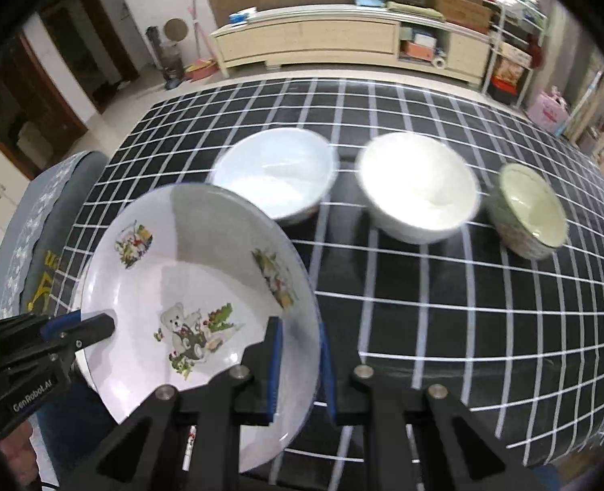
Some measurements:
How much more remote from the camera is point (420,251) than point (294,458)?
Options: 5 inches | 3 inches | 8 inches
-> 3 inches
camera to point (417,149) distance pls
Options: 8 inches | 4 inches
-> 8 inches
What's the distance between point (213,273) and point (417,149)?
Options: 12 inches | 8 inches | 6 inches | 17 inches
-> 8 inches
Let me check the distance from point (333,188) to point (294,449).
Options: 10 inches | 15 inches
-> 10 inches
What is the direct line distance between point (475,143) and point (294,458)?
Options: 110 inches | 59 inches | 31 inches | 17 inches
-> 17 inches
I'm trying to figure out if point (294,449) or point (475,143) is closer to the camera. Which?
Options: point (294,449) | point (475,143)
-> point (294,449)
Tell me if point (333,188) is farther away than point (213,273).
Options: No | Yes
-> Yes
